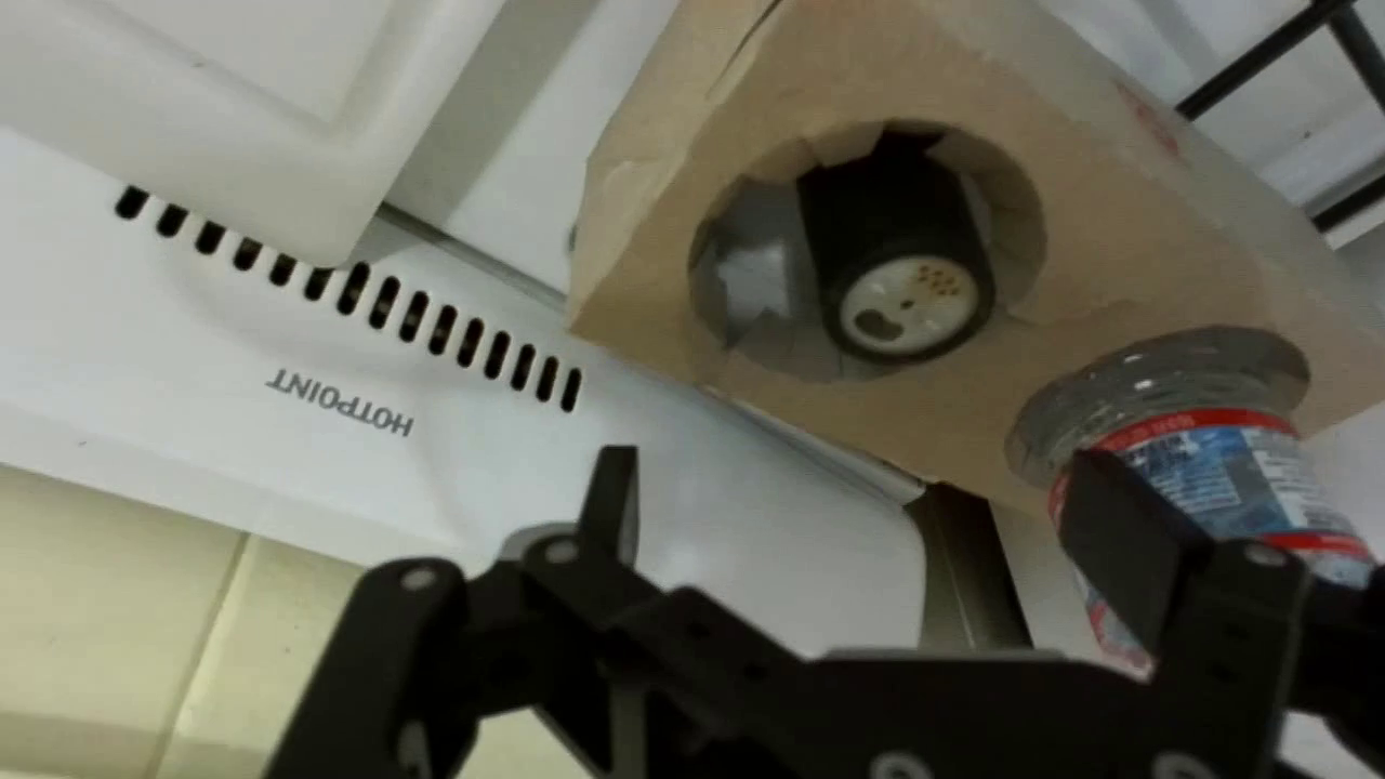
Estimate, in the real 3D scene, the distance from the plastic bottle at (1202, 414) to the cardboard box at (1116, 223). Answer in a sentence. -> It's about 0.058 meters.
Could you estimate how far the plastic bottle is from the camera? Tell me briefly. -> 0.198 meters from the camera.
